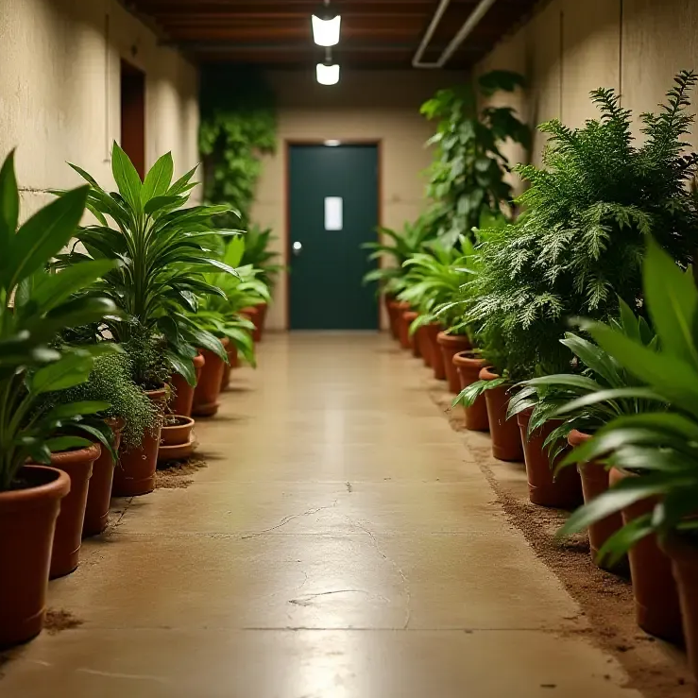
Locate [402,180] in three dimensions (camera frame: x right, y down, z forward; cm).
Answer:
(56, -175, 1122)

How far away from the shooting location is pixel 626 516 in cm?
288

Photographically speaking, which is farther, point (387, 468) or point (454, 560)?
point (387, 468)

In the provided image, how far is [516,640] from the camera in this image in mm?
2818

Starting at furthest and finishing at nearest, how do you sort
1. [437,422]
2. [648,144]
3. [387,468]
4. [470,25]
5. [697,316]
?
[470,25] → [437,422] → [387,468] → [648,144] → [697,316]

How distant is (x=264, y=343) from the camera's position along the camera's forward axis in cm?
1036

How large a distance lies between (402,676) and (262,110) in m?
8.91

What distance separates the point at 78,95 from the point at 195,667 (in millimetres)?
4177

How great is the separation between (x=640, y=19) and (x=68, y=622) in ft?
12.4

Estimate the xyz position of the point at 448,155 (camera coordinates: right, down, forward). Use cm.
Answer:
(74, -145, 807)

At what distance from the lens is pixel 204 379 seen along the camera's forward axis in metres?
6.18

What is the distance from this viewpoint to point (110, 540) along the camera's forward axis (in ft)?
12.3

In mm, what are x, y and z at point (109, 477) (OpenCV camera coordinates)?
(-846, 453, 3837)

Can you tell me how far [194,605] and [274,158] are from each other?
8504 millimetres

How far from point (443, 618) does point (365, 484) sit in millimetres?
1634

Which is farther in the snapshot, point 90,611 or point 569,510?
point 569,510

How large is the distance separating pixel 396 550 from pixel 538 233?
1363 mm

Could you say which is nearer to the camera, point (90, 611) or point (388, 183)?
point (90, 611)

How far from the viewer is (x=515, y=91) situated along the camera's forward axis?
26.4 ft

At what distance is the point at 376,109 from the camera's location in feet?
36.7

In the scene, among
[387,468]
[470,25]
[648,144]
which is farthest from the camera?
[470,25]

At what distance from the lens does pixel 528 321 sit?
3.93m

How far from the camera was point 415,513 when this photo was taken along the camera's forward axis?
412 cm
